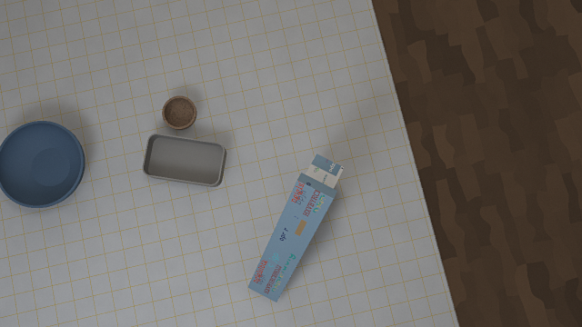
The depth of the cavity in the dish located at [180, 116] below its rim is 0.02 m.
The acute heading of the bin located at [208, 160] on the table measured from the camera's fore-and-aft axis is 80°.
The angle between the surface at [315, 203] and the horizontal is 48°.
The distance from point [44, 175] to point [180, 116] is 0.24 m.
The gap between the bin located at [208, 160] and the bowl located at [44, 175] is 0.09 m.
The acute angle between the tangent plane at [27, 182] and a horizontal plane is 30°.
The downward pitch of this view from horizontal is 82°.
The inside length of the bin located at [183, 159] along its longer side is 0.12 m.
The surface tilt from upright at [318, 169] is 90°.
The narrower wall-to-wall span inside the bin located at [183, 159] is 0.07 m.
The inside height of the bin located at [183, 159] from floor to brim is 0.03 m.
